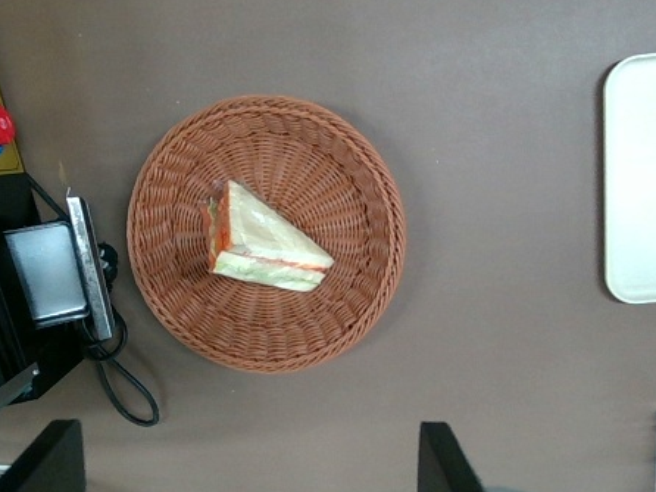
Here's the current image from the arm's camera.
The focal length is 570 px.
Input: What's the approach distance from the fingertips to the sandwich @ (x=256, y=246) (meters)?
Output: 0.371
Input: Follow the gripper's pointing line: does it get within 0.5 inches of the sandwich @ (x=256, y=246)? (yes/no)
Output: no
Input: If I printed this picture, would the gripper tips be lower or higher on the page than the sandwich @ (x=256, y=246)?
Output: lower
